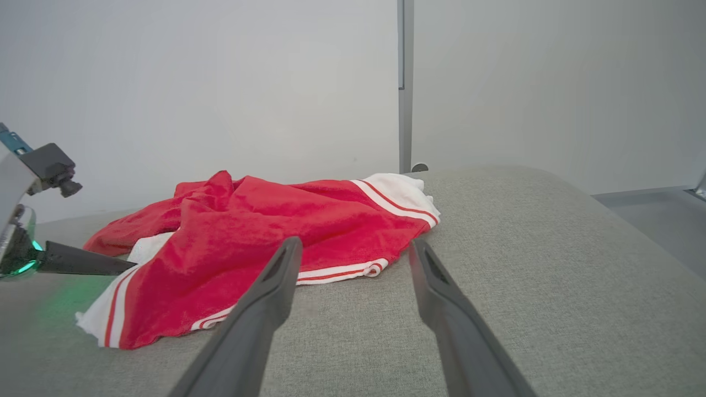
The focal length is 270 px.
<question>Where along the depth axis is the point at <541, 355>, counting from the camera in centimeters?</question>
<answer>19.1</answer>
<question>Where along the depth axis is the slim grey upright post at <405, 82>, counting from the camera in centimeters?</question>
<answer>58.2</answer>
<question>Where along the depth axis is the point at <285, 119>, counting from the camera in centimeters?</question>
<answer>58.8</answer>
